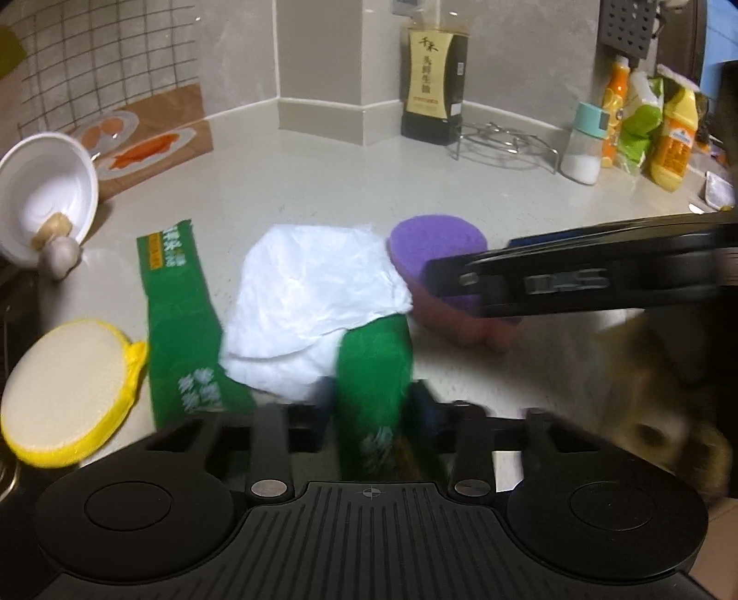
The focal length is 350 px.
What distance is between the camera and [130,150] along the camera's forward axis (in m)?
0.35

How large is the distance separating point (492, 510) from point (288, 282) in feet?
0.42

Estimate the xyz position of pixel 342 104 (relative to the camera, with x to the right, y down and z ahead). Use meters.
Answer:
(-0.042, -0.288, 0.437)

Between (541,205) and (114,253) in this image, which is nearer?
(114,253)

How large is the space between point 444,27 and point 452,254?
0.37 metres

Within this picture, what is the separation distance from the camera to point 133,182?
374 millimetres

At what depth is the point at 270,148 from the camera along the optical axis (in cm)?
44.8

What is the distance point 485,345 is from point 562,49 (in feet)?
1.58

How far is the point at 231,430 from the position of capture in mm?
83

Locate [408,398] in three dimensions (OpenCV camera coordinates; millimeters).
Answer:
(14, 34, 123)

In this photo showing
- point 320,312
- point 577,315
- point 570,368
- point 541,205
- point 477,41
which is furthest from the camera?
point 477,41

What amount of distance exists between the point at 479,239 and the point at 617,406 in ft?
0.46

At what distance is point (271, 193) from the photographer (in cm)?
33.6

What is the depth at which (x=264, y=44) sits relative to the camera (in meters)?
0.42

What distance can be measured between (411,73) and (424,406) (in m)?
0.48

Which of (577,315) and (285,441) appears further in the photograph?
(577,315)

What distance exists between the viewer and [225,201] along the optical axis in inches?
12.86

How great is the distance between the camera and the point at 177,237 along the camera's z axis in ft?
0.80

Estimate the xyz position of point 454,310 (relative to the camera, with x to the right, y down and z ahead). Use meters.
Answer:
(0.043, 0.003, 0.177)

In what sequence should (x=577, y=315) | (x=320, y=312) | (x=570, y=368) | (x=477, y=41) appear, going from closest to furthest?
(x=320, y=312) → (x=570, y=368) → (x=577, y=315) → (x=477, y=41)

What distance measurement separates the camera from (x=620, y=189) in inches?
16.12

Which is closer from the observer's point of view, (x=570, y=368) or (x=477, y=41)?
(x=570, y=368)

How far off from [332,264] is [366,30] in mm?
391
